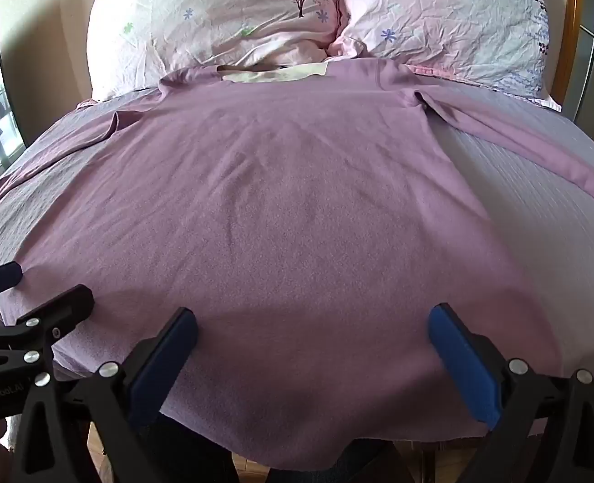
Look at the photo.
**Estimate the camera's range to the point at <518, 308>.**
10.5 cm

**Pick the nearer of the point at <468, 396> and the point at <482, 303>.**
The point at <468, 396>

**From the camera's point of view, which is nearer: the point at <326, 359> or the point at <295, 294>?**
The point at <326, 359>

**is the camera less than 7 cm away from the point at <101, 336>**
No

**Straight-line distance, the point at <270, 323> to the point at <295, 294>?**
1.8 cm

